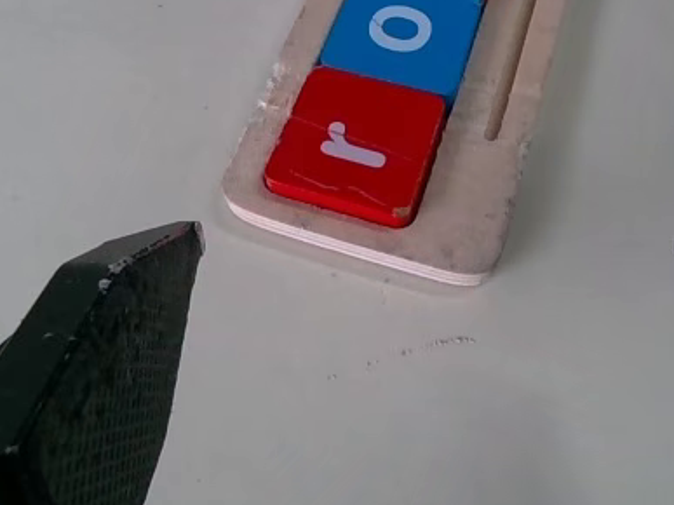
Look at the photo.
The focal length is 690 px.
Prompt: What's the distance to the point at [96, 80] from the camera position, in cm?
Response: 15.9 cm

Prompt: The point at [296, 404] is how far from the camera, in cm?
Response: 13.0 cm

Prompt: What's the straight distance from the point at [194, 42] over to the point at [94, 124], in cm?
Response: 3.0 cm

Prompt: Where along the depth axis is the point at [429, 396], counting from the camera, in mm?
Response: 132 mm

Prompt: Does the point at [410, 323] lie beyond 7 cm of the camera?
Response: Yes

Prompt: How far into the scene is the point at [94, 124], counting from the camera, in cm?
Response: 15.4 cm

